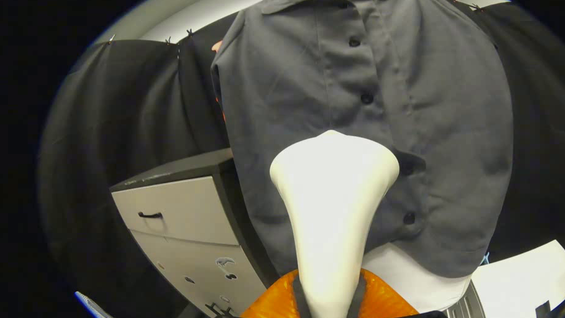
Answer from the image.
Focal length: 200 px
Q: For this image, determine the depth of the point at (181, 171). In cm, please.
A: 35.7 cm
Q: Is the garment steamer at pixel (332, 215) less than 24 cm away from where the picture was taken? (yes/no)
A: Yes
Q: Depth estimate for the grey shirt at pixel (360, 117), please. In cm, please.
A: 23.6 cm
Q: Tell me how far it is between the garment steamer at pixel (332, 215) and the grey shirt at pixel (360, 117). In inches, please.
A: 6.8 in
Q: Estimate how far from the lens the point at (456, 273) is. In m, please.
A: 0.178 m
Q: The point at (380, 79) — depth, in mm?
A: 220 mm
